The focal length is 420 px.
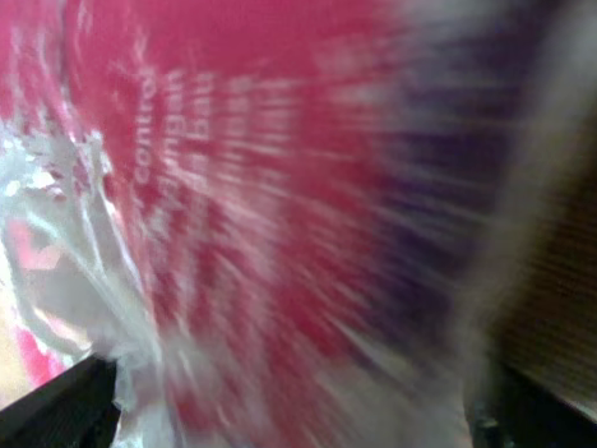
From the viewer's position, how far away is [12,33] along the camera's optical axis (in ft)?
0.558

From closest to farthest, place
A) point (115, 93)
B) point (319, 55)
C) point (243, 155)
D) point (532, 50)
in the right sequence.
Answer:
point (532, 50), point (319, 55), point (243, 155), point (115, 93)

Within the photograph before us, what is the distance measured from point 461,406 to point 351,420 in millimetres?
37

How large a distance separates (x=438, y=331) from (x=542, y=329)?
0.023m

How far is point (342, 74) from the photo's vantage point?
3.79 inches

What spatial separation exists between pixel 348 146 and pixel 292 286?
0.047 m

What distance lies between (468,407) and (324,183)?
0.220ft

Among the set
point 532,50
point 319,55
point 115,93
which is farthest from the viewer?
point 115,93

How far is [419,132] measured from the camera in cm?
9.1

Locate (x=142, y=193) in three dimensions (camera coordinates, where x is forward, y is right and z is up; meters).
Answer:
(0.149, -0.057, 0.011)

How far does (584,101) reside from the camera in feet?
0.241

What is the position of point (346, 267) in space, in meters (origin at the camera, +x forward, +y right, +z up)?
(0.113, 0.013, -0.012)

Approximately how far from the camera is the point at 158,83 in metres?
0.131

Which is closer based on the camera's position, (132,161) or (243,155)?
(243,155)

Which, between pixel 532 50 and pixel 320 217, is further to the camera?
pixel 320 217

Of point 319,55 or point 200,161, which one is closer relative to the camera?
point 319,55

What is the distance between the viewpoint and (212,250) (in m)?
0.138

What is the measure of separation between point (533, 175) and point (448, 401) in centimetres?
6.2

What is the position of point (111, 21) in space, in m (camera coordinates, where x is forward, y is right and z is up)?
(0.135, -0.062, 0.068)

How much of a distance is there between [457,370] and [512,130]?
0.195ft

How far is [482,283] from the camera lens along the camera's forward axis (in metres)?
0.094

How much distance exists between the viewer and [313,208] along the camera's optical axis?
11.3 centimetres

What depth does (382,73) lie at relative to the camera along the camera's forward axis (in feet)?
0.298
